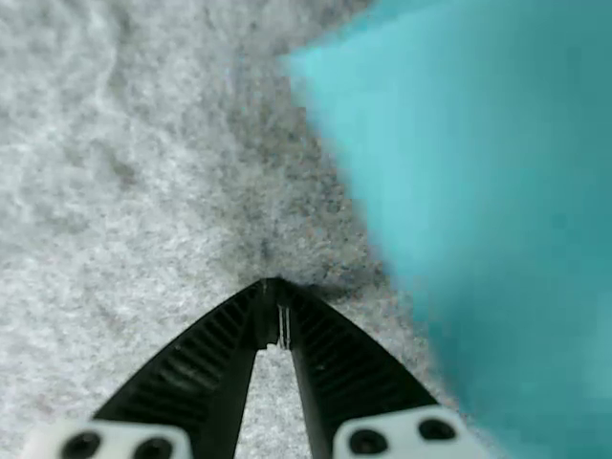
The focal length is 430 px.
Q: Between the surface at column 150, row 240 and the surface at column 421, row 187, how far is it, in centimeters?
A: 8.0 centimeters.
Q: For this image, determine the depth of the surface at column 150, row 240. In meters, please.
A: 0.130 meters.
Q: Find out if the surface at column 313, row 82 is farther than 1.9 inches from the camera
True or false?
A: True.
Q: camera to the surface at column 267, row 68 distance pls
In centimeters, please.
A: 10.4 centimeters.
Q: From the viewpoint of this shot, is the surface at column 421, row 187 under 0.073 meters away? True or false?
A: False.
